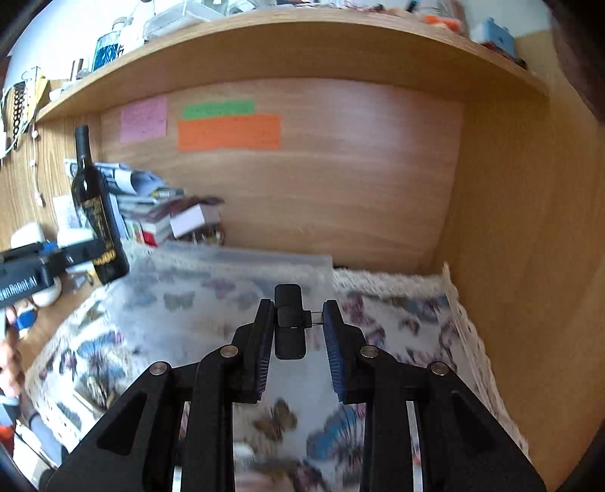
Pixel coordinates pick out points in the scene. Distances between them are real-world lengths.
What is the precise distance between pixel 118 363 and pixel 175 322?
0.103m

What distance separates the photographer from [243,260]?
35.8 cm

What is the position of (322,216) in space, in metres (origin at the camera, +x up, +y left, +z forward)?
(0.062, -0.047, 0.414)

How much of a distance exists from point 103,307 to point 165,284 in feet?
0.392

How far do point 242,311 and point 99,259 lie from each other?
0.910 ft

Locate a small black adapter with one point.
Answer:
(289,322)

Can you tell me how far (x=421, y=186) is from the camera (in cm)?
35.4

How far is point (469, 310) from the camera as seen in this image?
258 millimetres

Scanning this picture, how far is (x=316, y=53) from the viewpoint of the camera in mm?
186

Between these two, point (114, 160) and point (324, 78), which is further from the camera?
point (114, 160)

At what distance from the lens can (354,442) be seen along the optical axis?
158 millimetres

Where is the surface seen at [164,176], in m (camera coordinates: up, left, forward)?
(0.157, 0.277, 0.417)

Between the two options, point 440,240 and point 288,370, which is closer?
point 288,370

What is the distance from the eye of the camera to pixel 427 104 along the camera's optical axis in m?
0.284

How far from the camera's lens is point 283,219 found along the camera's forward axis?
428 millimetres

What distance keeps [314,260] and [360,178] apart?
0.558 feet

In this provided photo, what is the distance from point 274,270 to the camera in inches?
14.89

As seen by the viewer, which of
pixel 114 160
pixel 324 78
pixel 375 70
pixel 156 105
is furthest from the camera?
pixel 114 160
